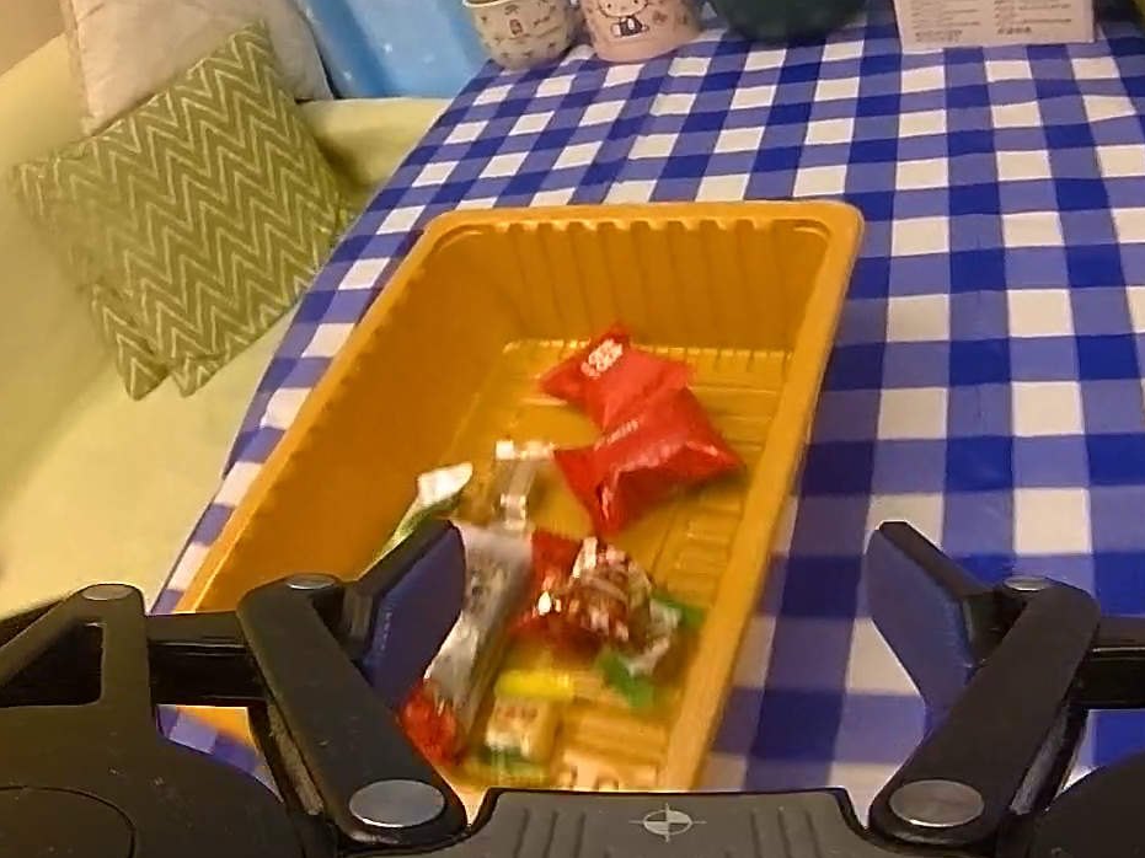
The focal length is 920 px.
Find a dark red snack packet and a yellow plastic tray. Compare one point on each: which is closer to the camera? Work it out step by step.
Dark red snack packet: pixel (670, 446), depth ~ 35.7 cm
Yellow plastic tray: pixel (739, 291), depth ~ 40.9 cm
Comparison: 35.7 < 40.9
Closer to the camera: dark red snack packet
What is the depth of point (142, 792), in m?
0.052
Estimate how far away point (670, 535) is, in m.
0.359
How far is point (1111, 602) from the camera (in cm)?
28.1
